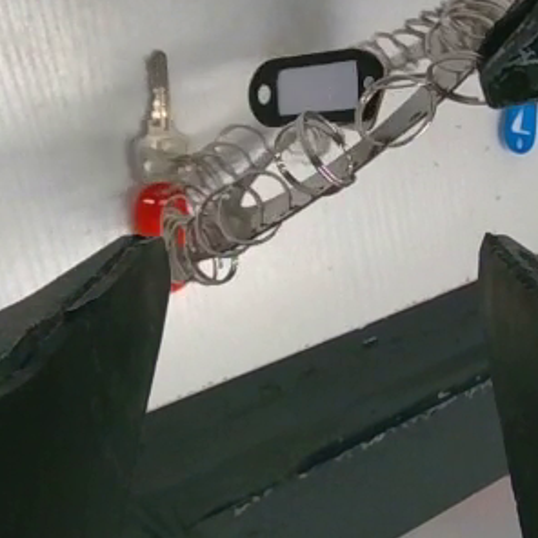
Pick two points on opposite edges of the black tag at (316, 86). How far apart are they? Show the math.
Physical span ≈ 2.0 cm
Endpoints: (315, 52), (317, 114)
Span in the image = √((317 - 315)² + (114 - 52)²) = 62 px
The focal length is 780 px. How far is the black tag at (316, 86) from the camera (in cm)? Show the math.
Depth = focal length × physical span / span in the image = 780 × 2.0 / 62 = 25.2 cm
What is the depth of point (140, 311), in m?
0.131
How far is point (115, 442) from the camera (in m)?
0.116
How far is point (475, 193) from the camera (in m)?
0.421
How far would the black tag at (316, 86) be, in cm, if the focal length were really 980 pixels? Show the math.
Depth = focal length × physical span / span in the image = 980 × 2.0 / 62 = 31.6 cm
